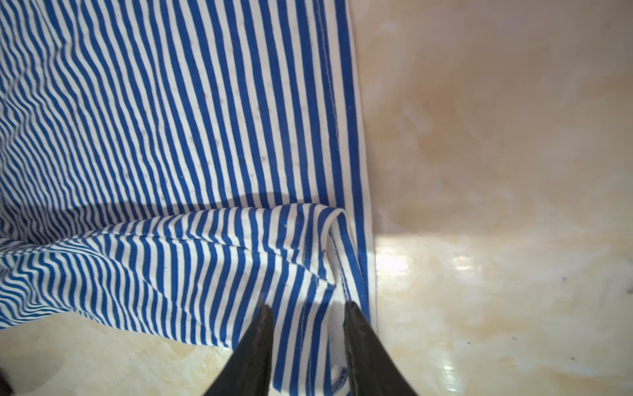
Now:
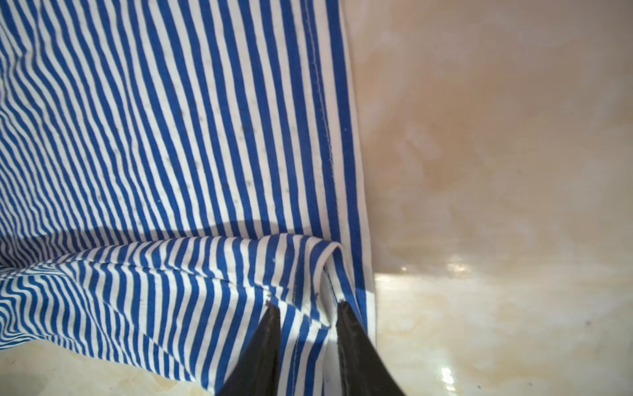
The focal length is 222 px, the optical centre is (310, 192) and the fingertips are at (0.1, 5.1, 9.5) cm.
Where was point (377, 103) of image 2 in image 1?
[378, 83]
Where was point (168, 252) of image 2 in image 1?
[190, 222]
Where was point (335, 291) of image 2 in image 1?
[339, 255]
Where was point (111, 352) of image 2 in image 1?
[129, 323]
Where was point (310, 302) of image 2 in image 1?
[318, 261]
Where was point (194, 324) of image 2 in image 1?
[213, 287]
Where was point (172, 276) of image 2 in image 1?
[193, 245]
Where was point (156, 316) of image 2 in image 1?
[179, 281]
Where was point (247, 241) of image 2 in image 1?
[261, 210]
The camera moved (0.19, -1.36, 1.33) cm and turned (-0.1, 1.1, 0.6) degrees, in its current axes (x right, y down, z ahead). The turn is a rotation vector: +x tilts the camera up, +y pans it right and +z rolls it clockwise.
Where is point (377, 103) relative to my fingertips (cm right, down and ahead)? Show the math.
In image 1: (378, 83)
Lens distortion: small, but non-square pixels can throw off triangulation
Depth by eye ~ 8.7 cm
Right of the camera ~ 2.6 cm
Down from the camera ~ -3.3 cm
Offset = (right, down, depth) - fingertips = (2.6, -3.3, 8.7) - (0.1, 5.1, 9.5) = (2.5, -8.4, -0.8) cm
Would closing now pinch that exact spot? no
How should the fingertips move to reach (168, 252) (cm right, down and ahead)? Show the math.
In image 1: (190, 222)
Lens distortion: small
Without the rotation = (190, 222) rotated by (0.1, -1.1, -0.6) degrees = (185, 223)
Shift in y = 223 - 252 = -29 px
Pixels from centre = 223 - 192 = 31 px
Depth = (focal length * move down - pixels from centre * move ahead) / shift = (222 * (-1.36) - 31 * 1.33) / (-29) = (-301.92 - 41.23) / (-29) = -343.15 / (-29) = 11.8 cm
Right of the camera ~ -7.5 cm
Down from the camera ~ 3.0 cm
Offset = (right, down, depth) - fingertips = (-7.5, 3.0, 11.8) - (0.1, 5.1, 9.5) = (-7.6, -2.1, 2.3) cm
Would closing now pinch that exact spot? no
